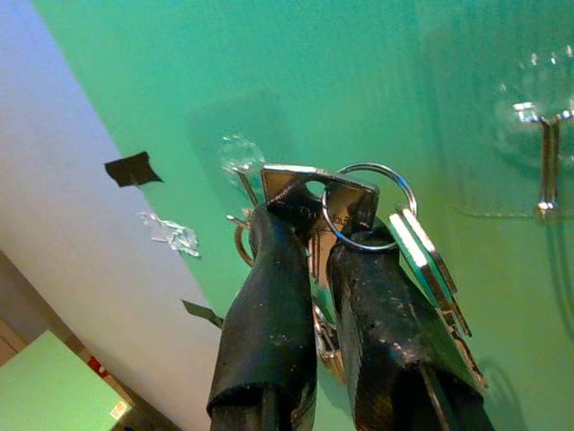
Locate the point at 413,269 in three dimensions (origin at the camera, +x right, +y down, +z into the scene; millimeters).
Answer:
(26, 12, 73)

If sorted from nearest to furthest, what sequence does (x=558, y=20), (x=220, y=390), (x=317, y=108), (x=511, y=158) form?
(x=220, y=390), (x=558, y=20), (x=511, y=158), (x=317, y=108)

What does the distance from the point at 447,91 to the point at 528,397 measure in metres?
0.122

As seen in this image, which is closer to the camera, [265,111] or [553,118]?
[553,118]

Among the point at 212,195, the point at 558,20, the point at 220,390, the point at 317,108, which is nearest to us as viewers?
the point at 220,390

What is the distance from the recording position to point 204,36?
0.421 feet

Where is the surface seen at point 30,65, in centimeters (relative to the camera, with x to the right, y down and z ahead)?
(-15.5, -8.8, 21.9)

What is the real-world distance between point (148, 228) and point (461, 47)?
0.216 meters

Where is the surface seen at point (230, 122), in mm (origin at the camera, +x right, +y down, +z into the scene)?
(-22, -35, 145)

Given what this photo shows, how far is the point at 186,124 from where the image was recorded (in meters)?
0.160

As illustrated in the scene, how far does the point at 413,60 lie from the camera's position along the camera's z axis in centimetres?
9.7

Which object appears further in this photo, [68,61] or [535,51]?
[68,61]

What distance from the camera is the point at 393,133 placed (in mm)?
112

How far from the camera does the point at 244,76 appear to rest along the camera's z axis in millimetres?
128

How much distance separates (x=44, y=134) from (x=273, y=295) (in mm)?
276

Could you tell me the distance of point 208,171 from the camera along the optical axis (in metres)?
0.170

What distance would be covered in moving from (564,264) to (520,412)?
7.5 centimetres

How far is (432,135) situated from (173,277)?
221mm

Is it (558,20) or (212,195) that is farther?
(212,195)

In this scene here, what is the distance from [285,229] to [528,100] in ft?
0.225

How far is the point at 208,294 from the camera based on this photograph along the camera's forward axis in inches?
9.83

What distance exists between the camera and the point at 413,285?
0.232 feet

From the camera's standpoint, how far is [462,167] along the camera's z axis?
0.351 ft
